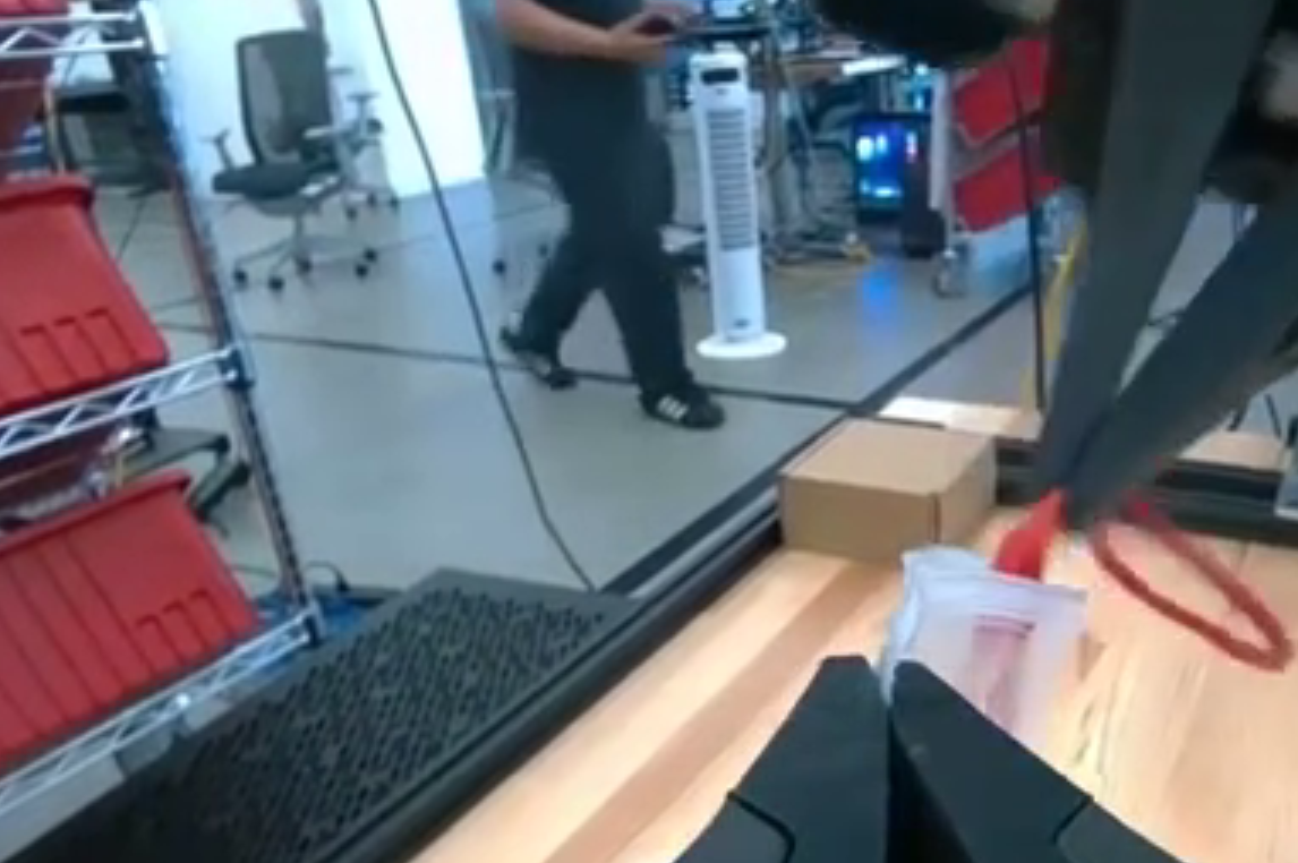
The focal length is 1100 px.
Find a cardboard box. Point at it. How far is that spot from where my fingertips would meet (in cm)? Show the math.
Where the fingertips would meet: pixel (878, 719), depth ≈ 11.0 cm
Cardboard box: pixel (891, 484), depth ≈ 66.2 cm
Forward = object depth - fingertip depth = 66.2 - 11.0 = 55.2 cm
Right of the fingertips ≈ 5.9 cm
Down from the fingertips ≈ -4.5 cm
Straight-line distance = sqrt(forward^2 + right^2 + down^2) = sqrt(55.2^2 + 5.9^2 + (-4.5)^2) = 55.7 cm
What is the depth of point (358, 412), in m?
3.408
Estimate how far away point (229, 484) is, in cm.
281.9
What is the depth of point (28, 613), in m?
1.128
